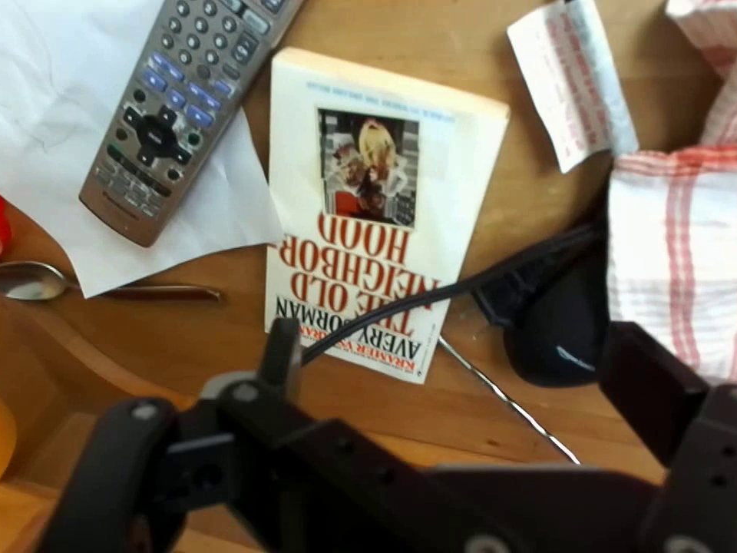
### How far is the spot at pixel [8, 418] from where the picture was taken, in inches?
13 in.

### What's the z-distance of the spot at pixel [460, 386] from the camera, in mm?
365 mm.

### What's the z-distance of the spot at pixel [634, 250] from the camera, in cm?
24 cm.

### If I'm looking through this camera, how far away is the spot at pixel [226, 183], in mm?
312 mm.

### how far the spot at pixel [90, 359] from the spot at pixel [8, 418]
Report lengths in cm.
16 cm.

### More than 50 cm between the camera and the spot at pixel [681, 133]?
No.

